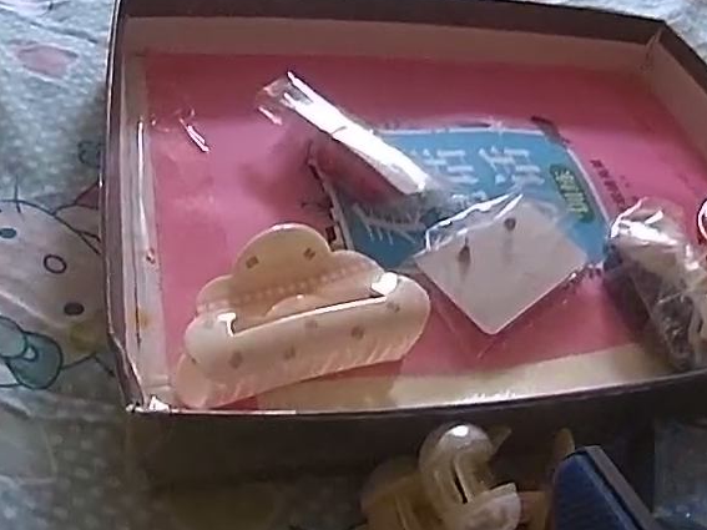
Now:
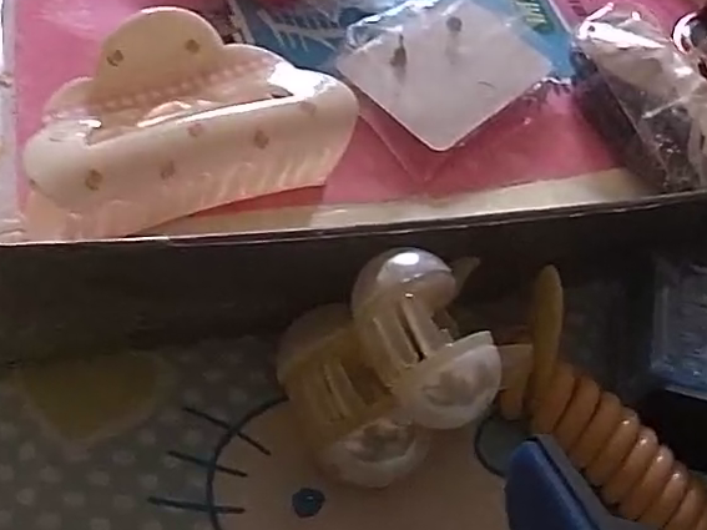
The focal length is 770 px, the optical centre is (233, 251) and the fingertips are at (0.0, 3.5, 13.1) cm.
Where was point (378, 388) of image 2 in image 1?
[433, 519]
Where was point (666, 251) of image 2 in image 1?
[661, 416]
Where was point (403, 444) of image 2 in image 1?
out of view
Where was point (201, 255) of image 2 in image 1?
[314, 425]
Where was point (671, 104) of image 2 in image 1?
[680, 293]
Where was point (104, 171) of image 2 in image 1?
[244, 354]
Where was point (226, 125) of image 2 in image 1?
[332, 320]
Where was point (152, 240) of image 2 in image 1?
[282, 413]
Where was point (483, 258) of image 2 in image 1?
[514, 428]
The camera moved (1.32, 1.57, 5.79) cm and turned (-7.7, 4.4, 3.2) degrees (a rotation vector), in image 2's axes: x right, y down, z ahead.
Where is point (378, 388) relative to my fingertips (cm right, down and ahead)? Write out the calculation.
In image 1: (433, 519)
Lens distortion: too large to triangulate
Estimated depth ≈ 13.5 cm
Right of the camera = (x − centre x) × depth / focal length = (378 − 233) × 13.5 / 770 = 2.5 cm
Down from the camera = (y − centre y) × depth / focal length = (388 − 251) × 13.5 / 770 = 2.4 cm
From the fingertips = (right, down, depth) − fingertips = (2.5, 2.4, 13.5) − (0.0, 3.5, 13.1) = (2.5, -1.1, 0.4) cm
If I closed now, would that point be between the fingertips? maybe
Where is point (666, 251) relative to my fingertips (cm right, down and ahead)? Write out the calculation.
In image 1: (661, 416)
Lens distortion: too large to triangulate
Estimated depth ≈ 16.6 cm
Right of the camera ≈ 10.5 cm
Down from the camera ≈ 0.0 cm
From the fingertips = (right, down, depth) − fingertips = (10.5, 0.0, 16.6) − (0.0, 3.5, 13.1) = (10.5, -3.5, 3.5) cm
If I closed now, would that point be between the fingertips? no
